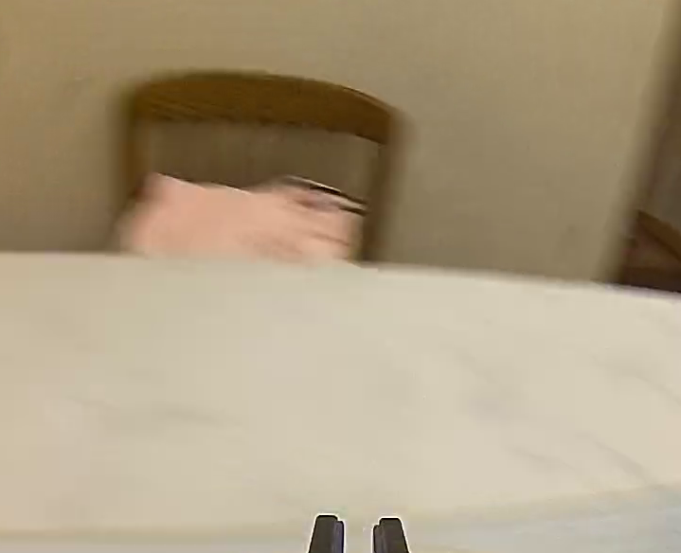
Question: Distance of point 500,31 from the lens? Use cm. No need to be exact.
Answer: It's about 118 cm away.

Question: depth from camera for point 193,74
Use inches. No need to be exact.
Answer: Somewhere near 44 in.

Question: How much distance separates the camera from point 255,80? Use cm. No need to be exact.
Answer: Point 255,80 sits about 111 cm away.

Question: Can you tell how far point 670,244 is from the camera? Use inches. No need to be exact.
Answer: Estimated at 115 in.

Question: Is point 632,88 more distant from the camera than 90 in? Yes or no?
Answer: No

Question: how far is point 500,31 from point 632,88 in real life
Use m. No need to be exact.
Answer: Roughly 0.29 m.

